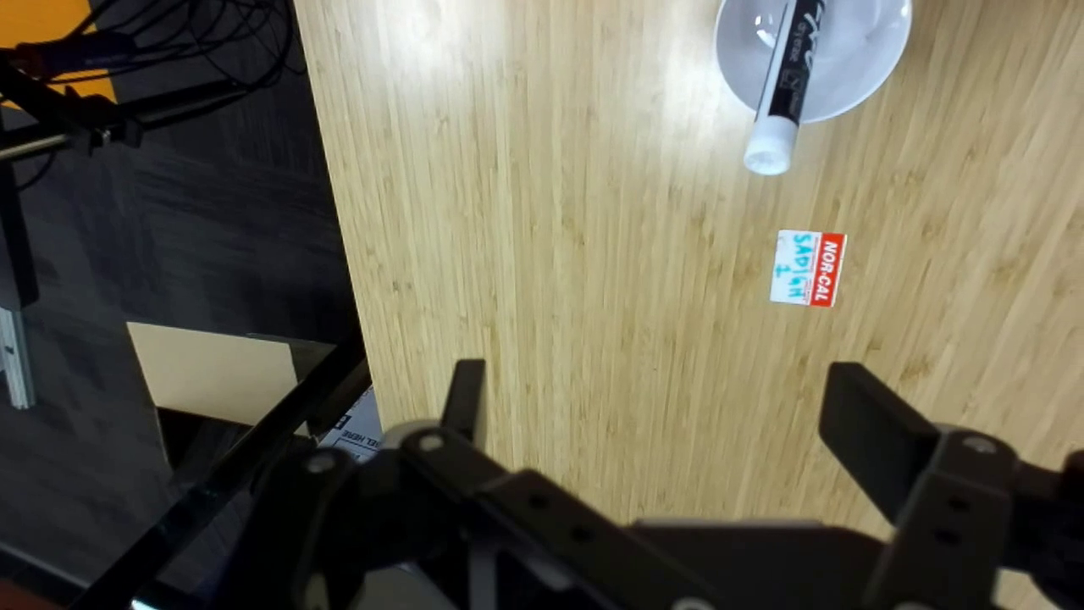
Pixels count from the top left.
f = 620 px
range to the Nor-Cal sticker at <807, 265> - 38 cm
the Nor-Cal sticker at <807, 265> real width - 4 cm
